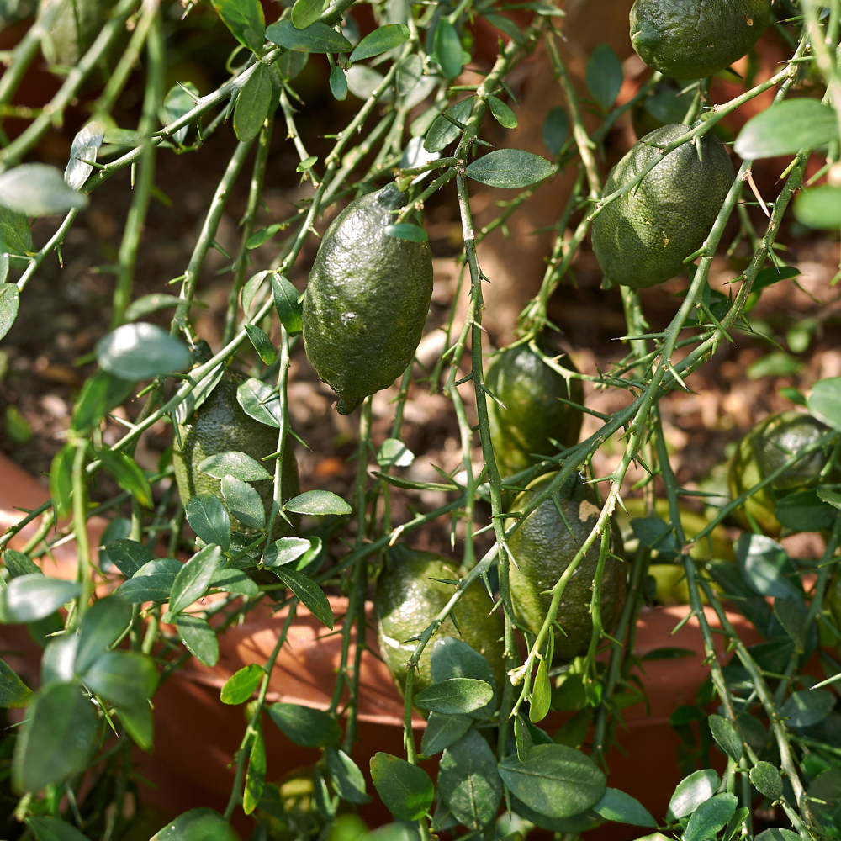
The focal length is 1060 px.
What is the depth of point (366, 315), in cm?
27.0
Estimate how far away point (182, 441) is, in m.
0.316
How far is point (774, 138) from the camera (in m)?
0.213
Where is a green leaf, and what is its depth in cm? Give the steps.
Location: (554, 780)
Endpoints: (499, 770), (604, 789)
Apparent size = sqrt((604 - 499)^2 + (789 - 770)^2) = 107 px
Actual size: about 2.8 cm
Depth = focal length * actual size / apparent size = 1060 * 2.8 / 107 = 27.7 cm
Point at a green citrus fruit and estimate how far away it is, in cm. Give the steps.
Location: (365, 299)
Endpoints: (348, 414), (383, 187)
Apparent size = sqrt((383 - 348)^2 + (414 - 187)^2) = 230 px
Actual size: about 5.9 cm
Depth = focal length * actual size / apparent size = 1060 * 5.9 / 230 = 27.2 cm
